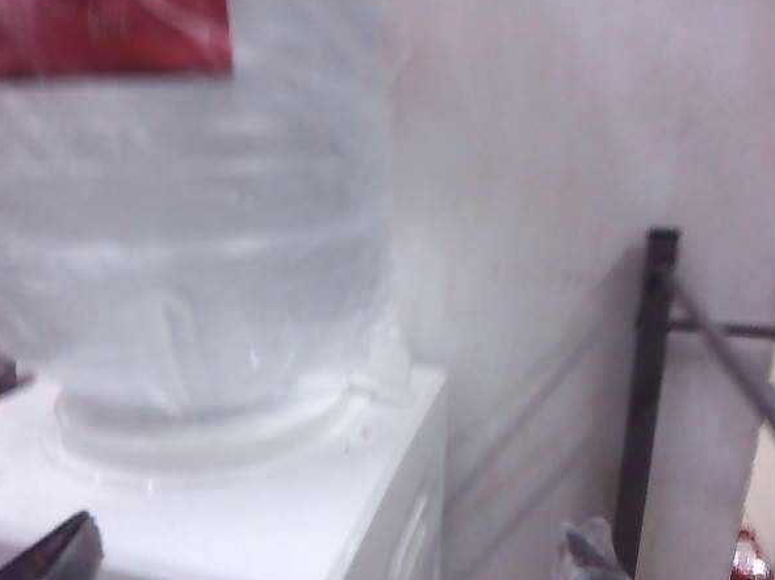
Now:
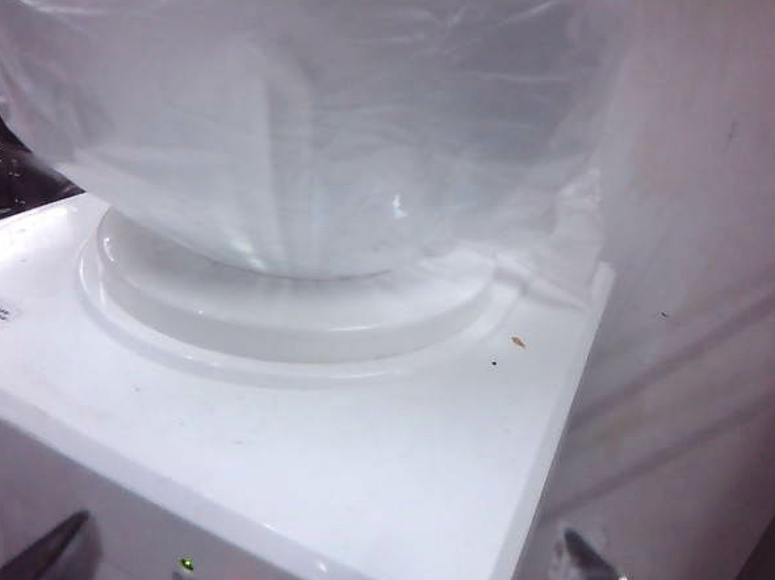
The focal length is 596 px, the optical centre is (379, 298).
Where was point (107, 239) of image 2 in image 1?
[62, 412]
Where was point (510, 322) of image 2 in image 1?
[361, 420]
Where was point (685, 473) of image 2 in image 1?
[543, 522]
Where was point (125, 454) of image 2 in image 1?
hidden
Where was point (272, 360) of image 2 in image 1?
[189, 473]
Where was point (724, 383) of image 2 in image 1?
[547, 443]
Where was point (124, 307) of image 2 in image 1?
[79, 457]
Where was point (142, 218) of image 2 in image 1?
[90, 390]
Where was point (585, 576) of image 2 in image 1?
on the gripper
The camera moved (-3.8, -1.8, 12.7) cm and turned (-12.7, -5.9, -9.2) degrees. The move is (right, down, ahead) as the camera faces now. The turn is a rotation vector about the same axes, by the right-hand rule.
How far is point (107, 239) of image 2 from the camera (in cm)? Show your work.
Match in image 1: (62, 412)
Lens distortion: small
Corrected for the turn = (62, 412) rotated by (12.7, 5.9, 9.2) degrees = (136, 232)
Disparity in x = 136 − 107 = 29 px
Pixels from centre = 136 − 379 = -243 px
Depth = (focal length × move right − pixels from centre × move ahead) ÷ disparity = (596 × (-3.8) − (-243) × 12.7) ÷ 29 = (-2264.8 − (-3086.1)) ÷ 29 = 821.3 ÷ 29 = 28.3 cm
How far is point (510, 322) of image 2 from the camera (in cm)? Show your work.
Match in image 1: (361, 420)
Lens distortion: small
Corrected for the turn = (361, 420) rotated by (12.7, 5.9, 9.2) degrees = (414, 287)
Disparity in x = 414 − 510 = -96 px
Pixels from centre = 414 − 379 = 35 px
Depth = (focal length × move right − pixels from centre × move ahead) ÷ disparity = (596 × (-3.8) − 35 × 12.7) ÷ (-96) = (-2264.8 − 444.5) ÷ (-96) = -2709.3 ÷ (-96) = 28.2 cm
